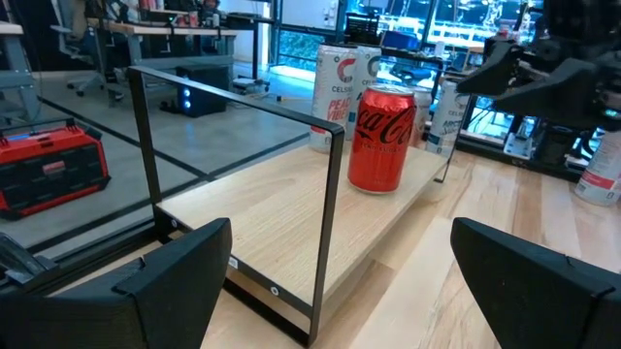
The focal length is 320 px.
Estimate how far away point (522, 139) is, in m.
0.754
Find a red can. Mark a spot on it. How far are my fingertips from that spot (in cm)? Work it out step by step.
Where the fingertips would meet: at (342, 232), depth ≈ 11.0 cm
Red can: at (386, 110), depth ≈ 35.2 cm
Forward = object depth - fingertip depth = 35.2 - 11.0 = 24.2 cm
Right of the fingertips ≈ 7.2 cm
Down from the fingertips ≈ -9.5 cm
Total distance = √(forward² + right² + down²) = √(24.2² + 7.2² + (-9.5)²) = 27.0 cm
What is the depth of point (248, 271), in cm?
26.8
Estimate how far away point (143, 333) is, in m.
0.060
